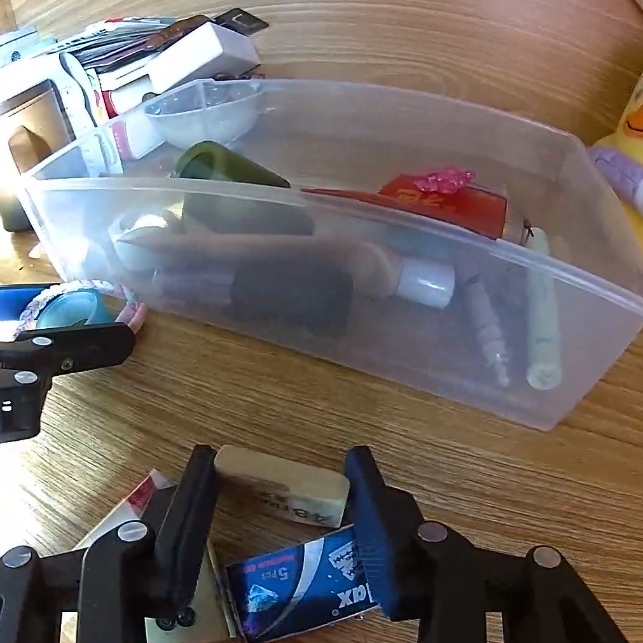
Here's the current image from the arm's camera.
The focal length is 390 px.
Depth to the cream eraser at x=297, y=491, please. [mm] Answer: 104 mm
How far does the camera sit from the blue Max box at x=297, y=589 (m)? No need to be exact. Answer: 0.10 m
